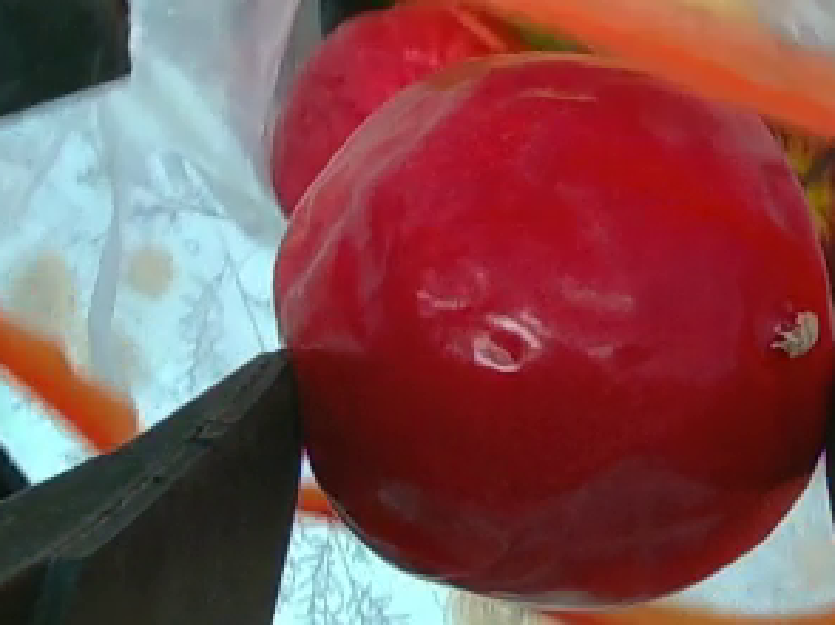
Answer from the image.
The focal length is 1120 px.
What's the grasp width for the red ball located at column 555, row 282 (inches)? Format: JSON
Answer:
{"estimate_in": 2.5}
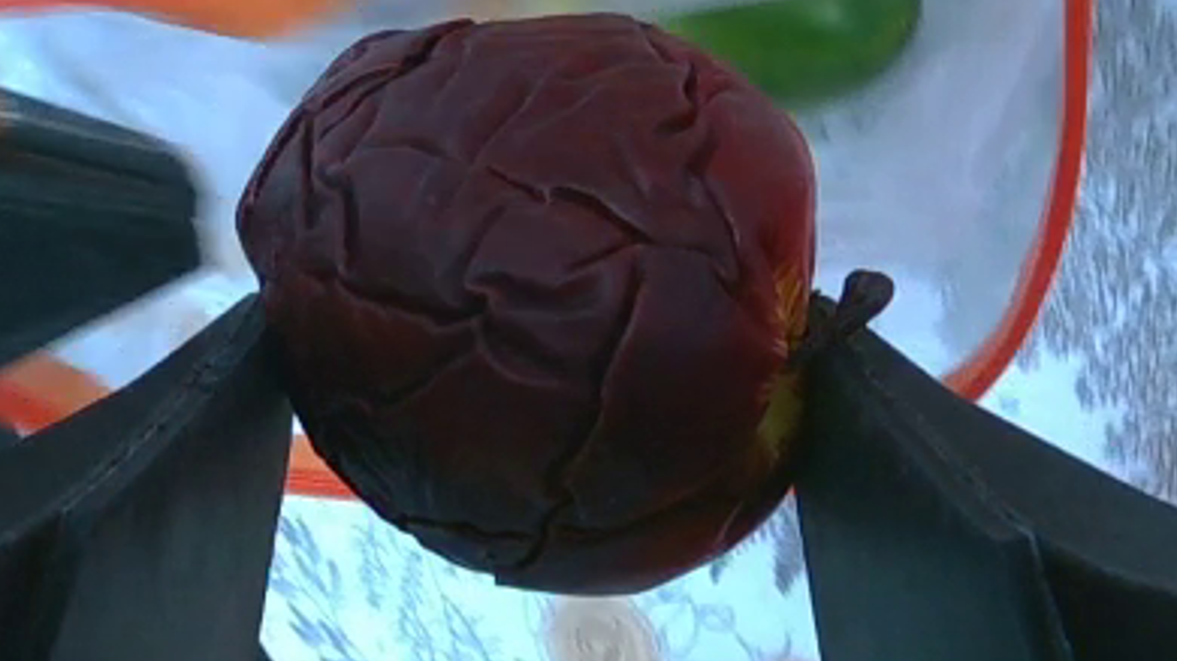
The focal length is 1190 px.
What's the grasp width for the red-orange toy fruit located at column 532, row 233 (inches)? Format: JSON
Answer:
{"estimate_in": 2.2}
